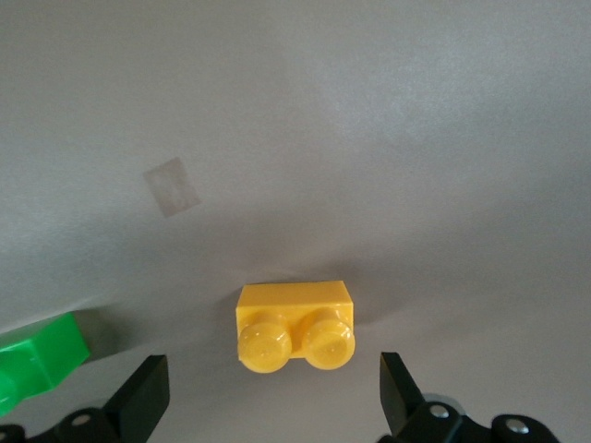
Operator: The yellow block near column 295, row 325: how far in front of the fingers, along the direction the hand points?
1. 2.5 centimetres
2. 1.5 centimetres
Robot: 1
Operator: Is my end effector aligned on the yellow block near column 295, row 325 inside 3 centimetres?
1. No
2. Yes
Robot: 2
